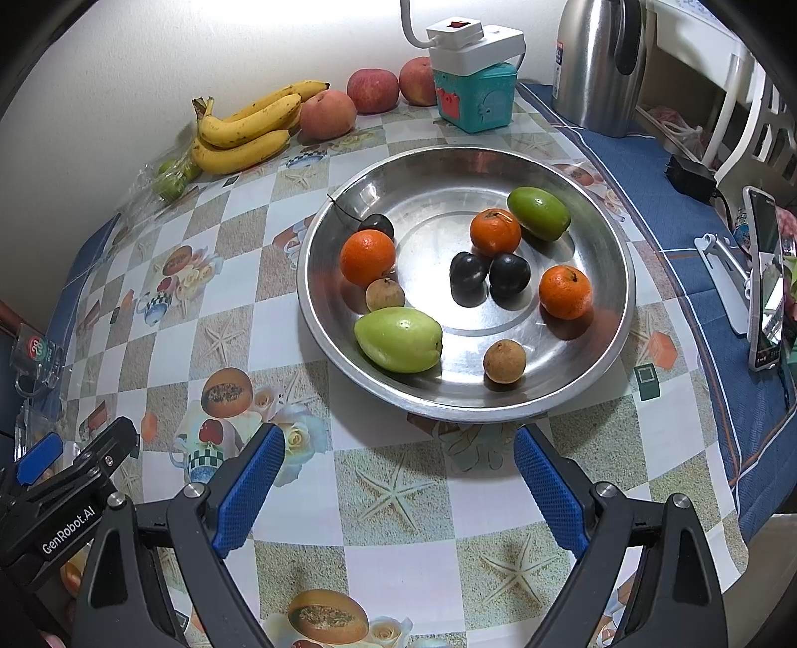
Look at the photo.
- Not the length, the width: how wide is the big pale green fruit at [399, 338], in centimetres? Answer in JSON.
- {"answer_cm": 5}
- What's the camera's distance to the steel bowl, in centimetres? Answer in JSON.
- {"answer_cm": 25}
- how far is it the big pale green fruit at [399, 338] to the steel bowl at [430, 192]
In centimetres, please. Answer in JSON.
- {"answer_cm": 16}
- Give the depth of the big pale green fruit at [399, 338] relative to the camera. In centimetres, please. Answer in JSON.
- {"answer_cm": 17}
